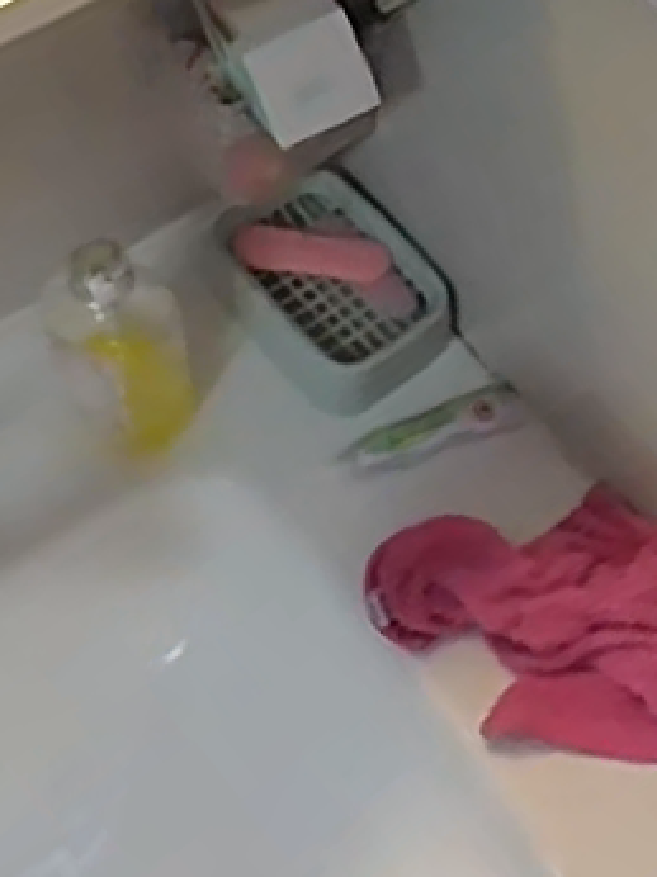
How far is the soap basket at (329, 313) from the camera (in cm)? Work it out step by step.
Edges: (233, 207), (390, 393)
Actual size ~ 13.0 cm
Apparent size = sqrt((390 - 233)**2 + (393 - 207)**2) = 243 px
Focal length ~ 1410 px
Depth = focal length * actual size / apparent size = 1410 * 13.0 / 243 = 75.4 cm
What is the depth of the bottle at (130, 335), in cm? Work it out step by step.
Edges: (79, 246), (171, 447)
Actual size ~ 10.2 cm
Apparent size = sqrt((171 - 79)**2 + (447 - 246)**2) = 221 px
Depth = focal length * actual size / apparent size = 1410 * 10.2 / 221 = 65.1 cm
